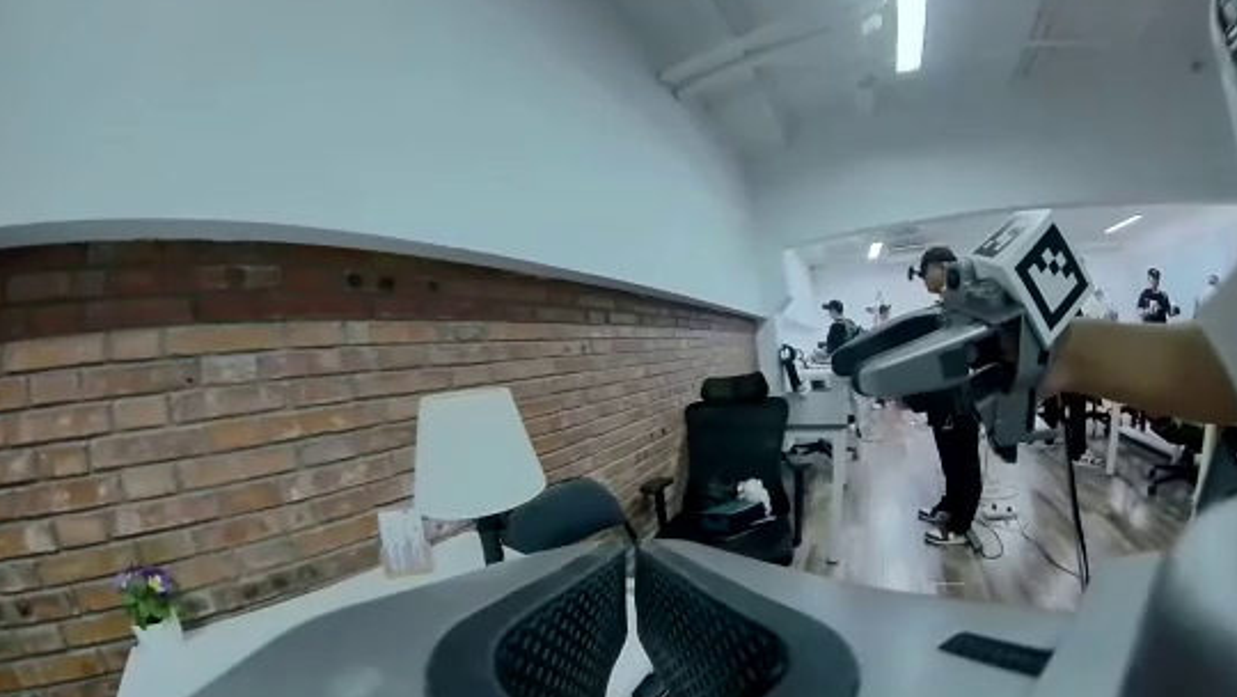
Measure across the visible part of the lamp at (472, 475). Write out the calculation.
Real span ≈ 19.4 cm
Opposite edges: (415, 475), (544, 475)
Span in pixels = 544 − 415 = 129 px
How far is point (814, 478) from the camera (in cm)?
253.9
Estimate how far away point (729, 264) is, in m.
2.224
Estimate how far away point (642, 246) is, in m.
1.332
